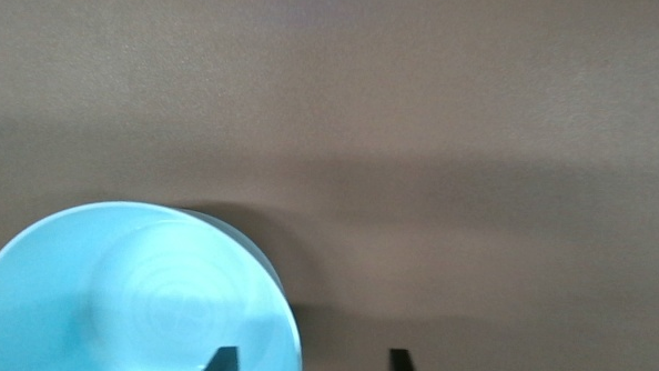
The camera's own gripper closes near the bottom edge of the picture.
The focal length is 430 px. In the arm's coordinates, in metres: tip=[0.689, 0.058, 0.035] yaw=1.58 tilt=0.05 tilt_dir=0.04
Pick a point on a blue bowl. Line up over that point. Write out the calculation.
Blue bowl: pixel (115, 298)
Going straight down, the gripper lands at: (320, 332)
Gap right in the picture ≈ -0.089 m
Gap up in the picture ≈ 0.019 m
Picture right, in the arm's axes = (cos(yaw), sin(yaw)) = (cos(1.58), sin(1.58)) = (-0.009, 1.000)
Picture up, in the arm's axes = (-sin(yaw), cos(yaw)) = (-1.000, -0.009)
Move = gap right × picture right + gap up × picture up = -0.089 × (-0.009, 1.000) + 0.019 × (-1.000, -0.009) = (-0.018, -0.089) m
Target = tip + move = (0.689, 0.058) + (-0.018, -0.089) = (0.671, -0.031) m
Distance to move = √((-0.018)² + (-0.089)²) = 0.091 m
Lined up already (within 0.02 m)? 0.091 ≥ 0.02, so no
